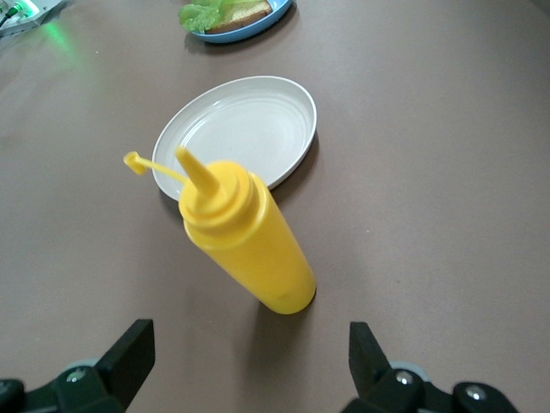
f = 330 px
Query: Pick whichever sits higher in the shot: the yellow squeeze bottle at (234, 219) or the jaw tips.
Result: In the shot, the yellow squeeze bottle at (234, 219) appears higher than the jaw tips.
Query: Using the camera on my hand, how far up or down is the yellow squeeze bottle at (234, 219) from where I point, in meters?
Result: In the end effector frame, the vertical misalignment between the approach axis and the yellow squeeze bottle at (234, 219) is 0.055 metres up.
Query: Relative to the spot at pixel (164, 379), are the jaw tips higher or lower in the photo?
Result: In the photo, the jaw tips appear higher than the spot at pixel (164, 379).
